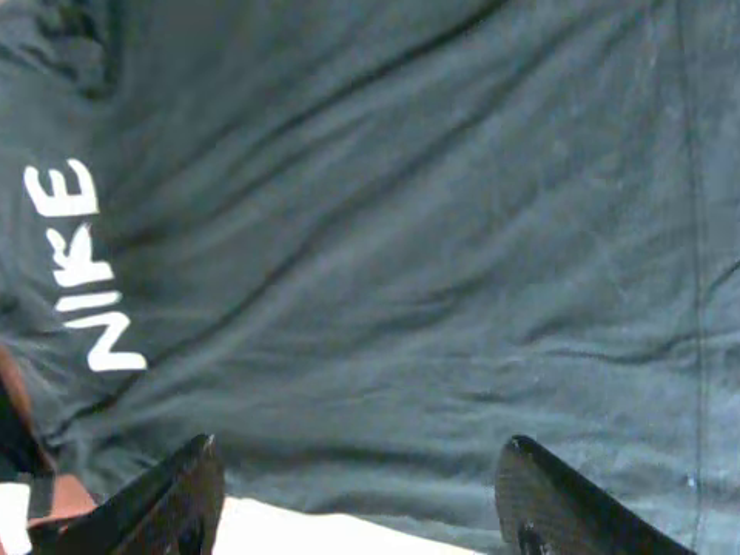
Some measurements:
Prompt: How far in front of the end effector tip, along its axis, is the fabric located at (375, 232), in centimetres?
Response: About 24.6 cm, forward only.

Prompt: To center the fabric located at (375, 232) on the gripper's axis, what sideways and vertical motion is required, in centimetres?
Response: Shift 0.9 cm right and 4.2 cm down.

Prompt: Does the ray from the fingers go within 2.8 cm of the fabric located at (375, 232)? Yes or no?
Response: no

